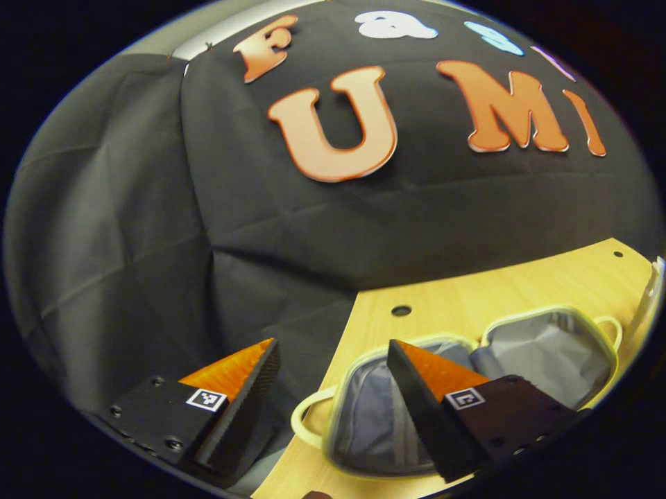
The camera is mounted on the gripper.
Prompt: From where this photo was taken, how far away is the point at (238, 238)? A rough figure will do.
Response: 67 centimeters

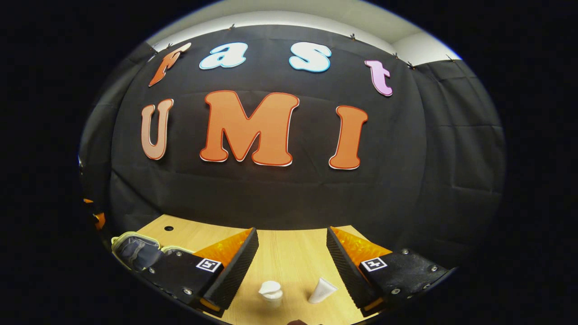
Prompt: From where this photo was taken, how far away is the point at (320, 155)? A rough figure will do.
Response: 55 centimeters

